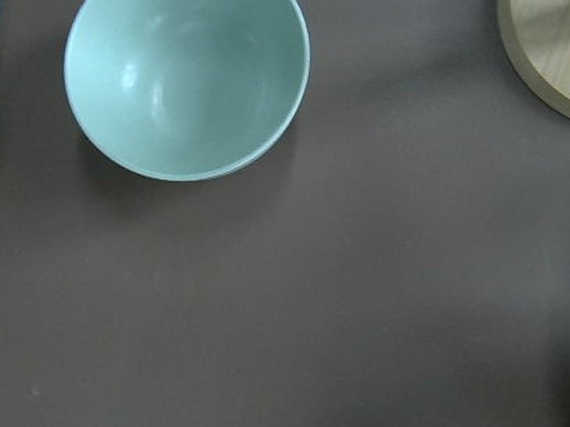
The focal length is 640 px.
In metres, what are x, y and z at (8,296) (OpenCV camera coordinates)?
(-0.170, 0.051, 0.389)

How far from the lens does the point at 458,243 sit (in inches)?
14.58

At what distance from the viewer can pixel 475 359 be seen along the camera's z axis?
0.36 meters

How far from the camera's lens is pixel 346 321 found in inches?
14.55

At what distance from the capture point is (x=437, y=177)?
0.38 meters

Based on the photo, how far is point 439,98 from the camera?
1.260 ft

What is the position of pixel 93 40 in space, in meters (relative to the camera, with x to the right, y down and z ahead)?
(-0.108, -0.098, 0.359)

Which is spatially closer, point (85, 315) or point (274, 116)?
point (274, 116)

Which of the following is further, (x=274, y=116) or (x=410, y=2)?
(x=410, y=2)

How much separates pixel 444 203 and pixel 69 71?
224mm

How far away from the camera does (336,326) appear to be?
14.55 inches

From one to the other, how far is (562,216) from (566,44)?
0.323 feet

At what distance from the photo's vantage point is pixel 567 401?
0.35 m

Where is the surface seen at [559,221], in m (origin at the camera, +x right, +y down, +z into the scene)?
(0.156, 0.005, 0.367)

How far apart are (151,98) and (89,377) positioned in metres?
0.17

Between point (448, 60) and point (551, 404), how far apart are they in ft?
0.67

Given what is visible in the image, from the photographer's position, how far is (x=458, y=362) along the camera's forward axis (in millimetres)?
361

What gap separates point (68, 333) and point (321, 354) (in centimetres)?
15.2

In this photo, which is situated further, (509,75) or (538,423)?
(509,75)

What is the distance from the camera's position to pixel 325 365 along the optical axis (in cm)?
36.7

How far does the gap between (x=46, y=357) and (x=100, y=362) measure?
3.4 centimetres
